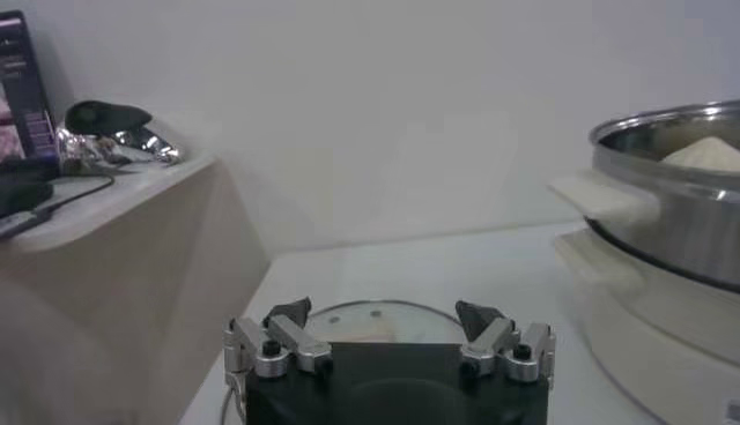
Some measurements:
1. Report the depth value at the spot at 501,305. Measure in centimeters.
Around 48.3 centimeters.
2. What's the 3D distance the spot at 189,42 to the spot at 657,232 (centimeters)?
Around 65.4 centimeters.
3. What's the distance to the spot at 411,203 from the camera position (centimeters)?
Around 67.3 centimeters.
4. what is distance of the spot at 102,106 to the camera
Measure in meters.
Around 0.586 meters.
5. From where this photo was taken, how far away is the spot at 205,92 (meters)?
Around 0.622 meters.
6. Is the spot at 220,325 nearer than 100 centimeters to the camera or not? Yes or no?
Yes.
